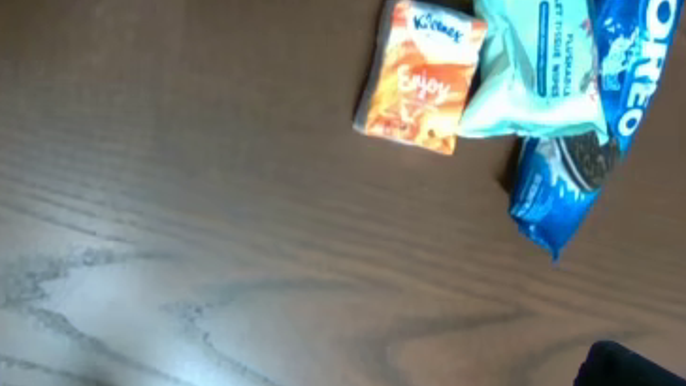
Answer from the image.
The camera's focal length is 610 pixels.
Between the point at (164, 268) and the point at (588, 236), the one more in the foreground is the point at (164, 268).
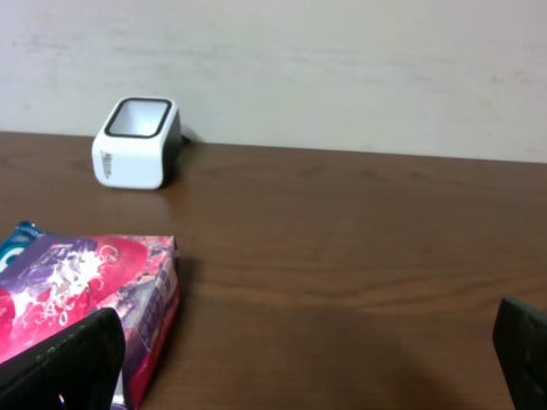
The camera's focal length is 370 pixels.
Between the point at (221, 220) and the point at (443, 113), the one more in the foreground is the point at (221, 220).
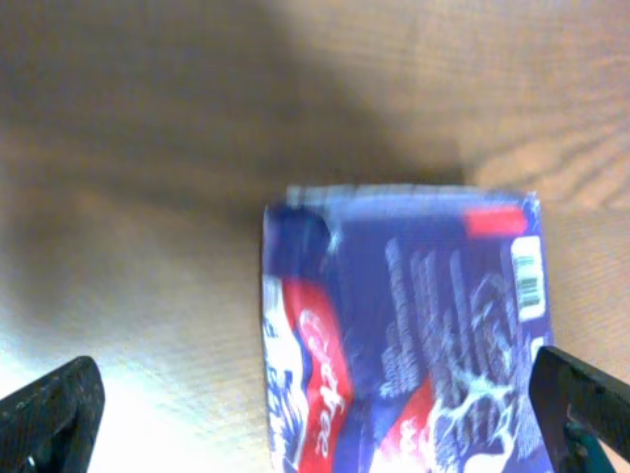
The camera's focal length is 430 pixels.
Between the point at (208, 197) and the point at (470, 164), the one more in the foreground is the point at (208, 197).
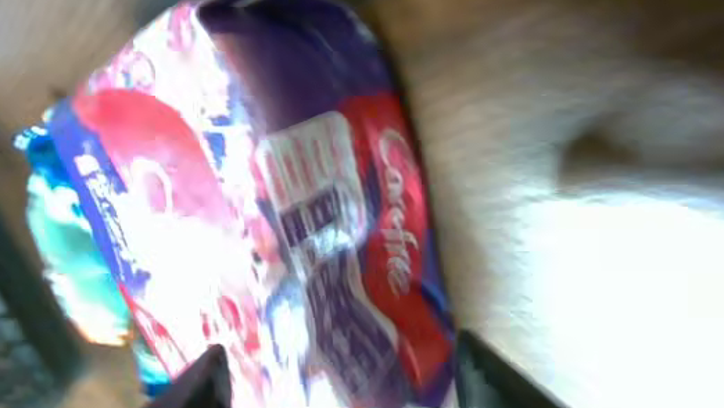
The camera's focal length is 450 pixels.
Between the point at (580, 279) and the point at (574, 10), the one more in the foreground is the point at (574, 10).
